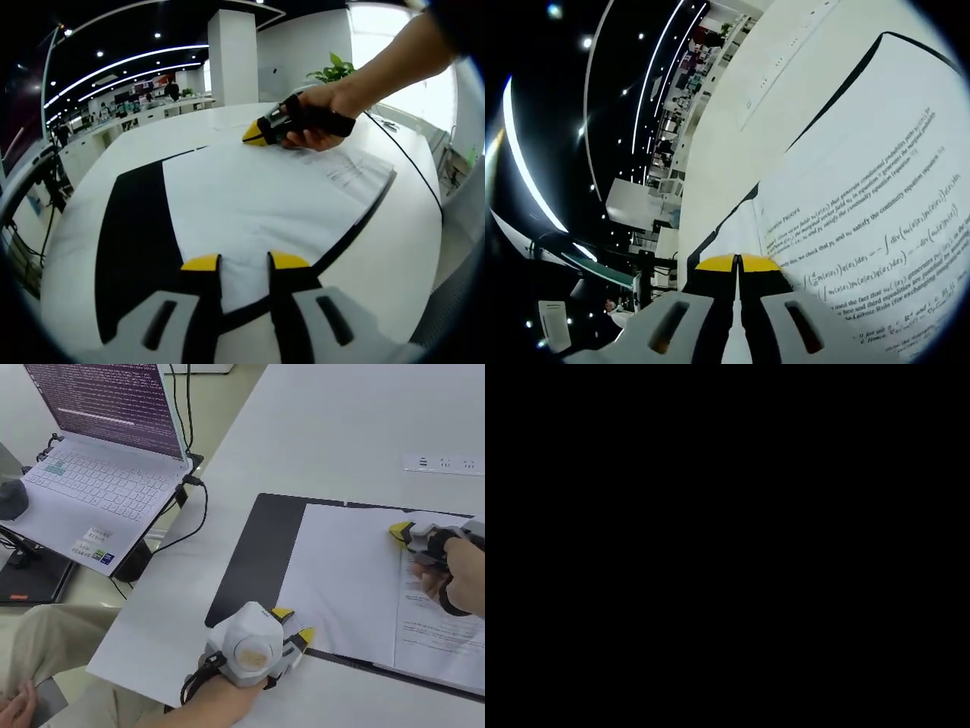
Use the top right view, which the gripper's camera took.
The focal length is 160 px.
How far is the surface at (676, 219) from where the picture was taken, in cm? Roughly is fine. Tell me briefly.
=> The surface at (676, 219) is at a depth of 366 cm.
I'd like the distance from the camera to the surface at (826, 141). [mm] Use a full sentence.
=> The camera sees the surface at (826, 141) at a depth of 84 mm.
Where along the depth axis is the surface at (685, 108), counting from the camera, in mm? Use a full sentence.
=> The range from the camera to the surface at (685, 108) is 5110 mm.
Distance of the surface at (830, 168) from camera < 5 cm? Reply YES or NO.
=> NO.
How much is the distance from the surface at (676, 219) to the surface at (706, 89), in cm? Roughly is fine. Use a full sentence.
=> A straight line from the surface at (676, 219) to the surface at (706, 89) would be 295 cm long.
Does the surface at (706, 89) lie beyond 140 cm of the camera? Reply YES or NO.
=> YES.
